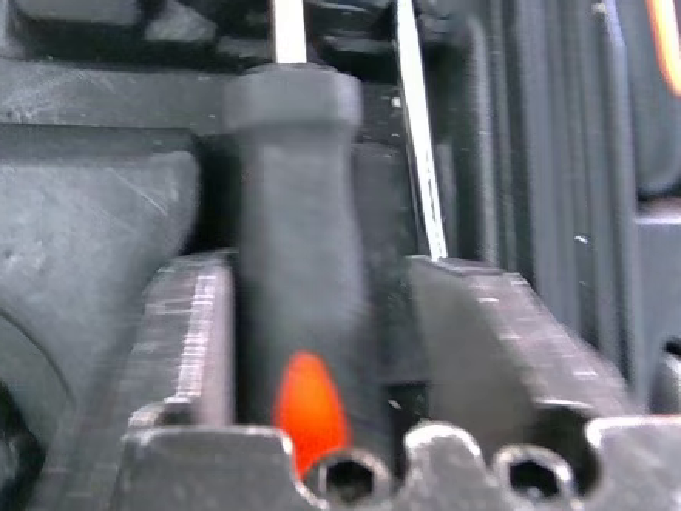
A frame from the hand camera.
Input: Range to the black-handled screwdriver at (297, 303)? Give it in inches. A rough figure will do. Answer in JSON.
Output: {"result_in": 3}
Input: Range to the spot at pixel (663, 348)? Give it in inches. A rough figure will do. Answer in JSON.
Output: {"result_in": 5}
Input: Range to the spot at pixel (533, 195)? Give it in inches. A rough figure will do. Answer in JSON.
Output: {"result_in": 4}
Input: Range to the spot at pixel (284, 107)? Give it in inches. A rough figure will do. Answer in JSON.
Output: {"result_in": 4}
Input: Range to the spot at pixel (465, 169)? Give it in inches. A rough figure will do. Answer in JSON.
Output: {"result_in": 5}
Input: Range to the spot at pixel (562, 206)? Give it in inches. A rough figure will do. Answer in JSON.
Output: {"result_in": 5}
